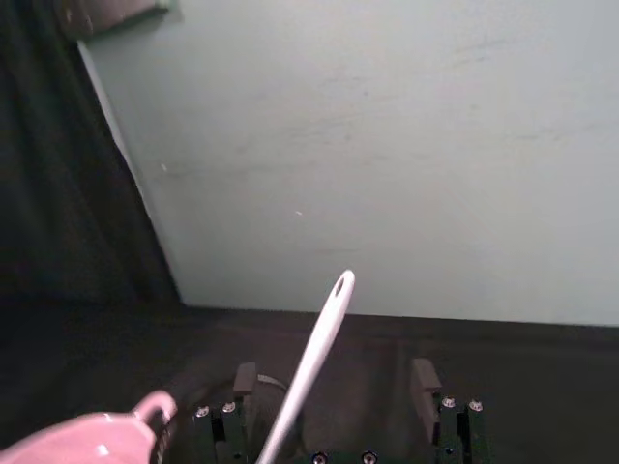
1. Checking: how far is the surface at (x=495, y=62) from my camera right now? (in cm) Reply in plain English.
Seen from the camera, the surface at (x=495, y=62) lies at a depth of 58.0 cm.
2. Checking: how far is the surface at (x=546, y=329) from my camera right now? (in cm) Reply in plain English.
Seen from the camera, the surface at (x=546, y=329) lies at a depth of 38.4 cm.
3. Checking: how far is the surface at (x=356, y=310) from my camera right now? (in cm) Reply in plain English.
Seen from the camera, the surface at (x=356, y=310) lies at a depth of 86.3 cm.
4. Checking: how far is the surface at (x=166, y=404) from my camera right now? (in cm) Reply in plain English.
Seen from the camera, the surface at (x=166, y=404) lies at a depth of 29.8 cm.
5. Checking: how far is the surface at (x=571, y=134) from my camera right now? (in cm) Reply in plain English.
Seen from the camera, the surface at (x=571, y=134) lies at a depth of 58.4 cm.
